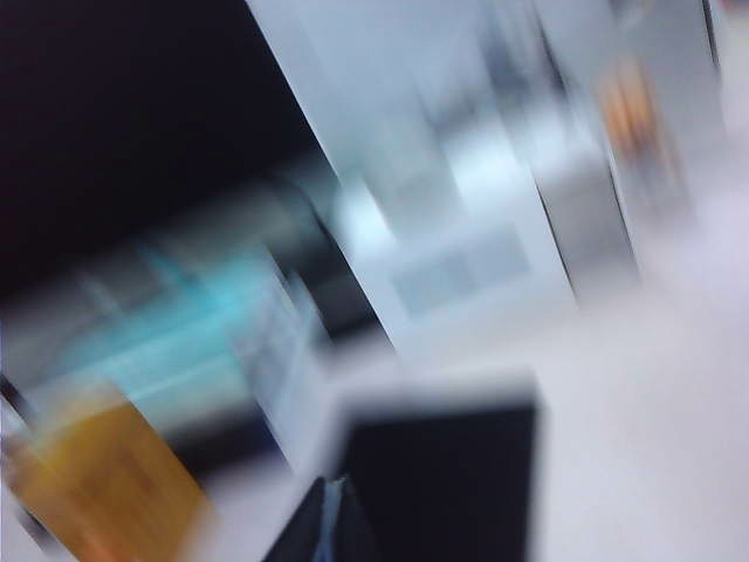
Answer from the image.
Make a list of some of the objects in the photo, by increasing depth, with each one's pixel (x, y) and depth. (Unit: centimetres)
1. orange object: [103, 481], 37.5 cm
2. black monitor: [118, 118], 44.7 cm

